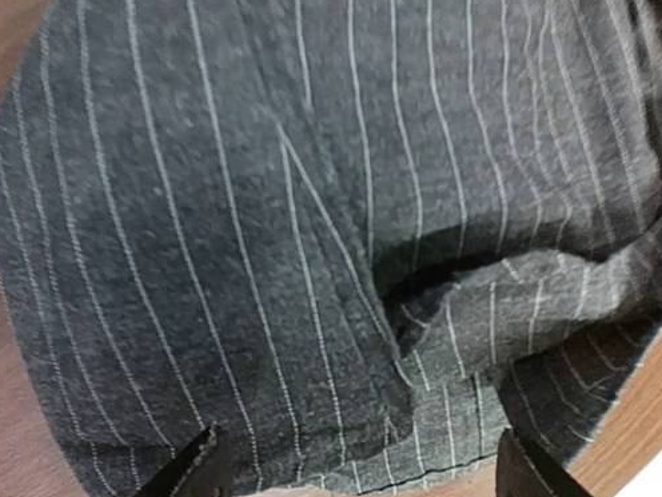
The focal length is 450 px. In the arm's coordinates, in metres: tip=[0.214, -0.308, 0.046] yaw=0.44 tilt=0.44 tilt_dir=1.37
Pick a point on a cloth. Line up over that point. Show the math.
Cloth: pixel (358, 170)
Spot straight below the gripper: (340, 405)
Error right in the picture ~ 0.006 m
Error up in the picture ~ 0.064 m
Picture right, in the arm's axes = (cos(yaw), sin(yaw)) = (cos(0.44), sin(0.44)) = (0.905, 0.426)
Picture up, in the arm's axes = (-sin(yaw), cos(yaw)) = (-0.426, 0.905)
Move = error right * picture right + error up * picture up = 0.006 * (0.905, 0.426) + 0.064 * (-0.426, 0.905) = (-0.022, 0.060) m
Goal = tip + move = (0.214, -0.308) + (-0.022, 0.060) = (0.192, -0.248) m
Distance to move = sqrt((-0.022)**2 + 0.060**2) = 0.064 m
Lined up before moving (within 0.02 m)? 0.064 >= 0.02, so no
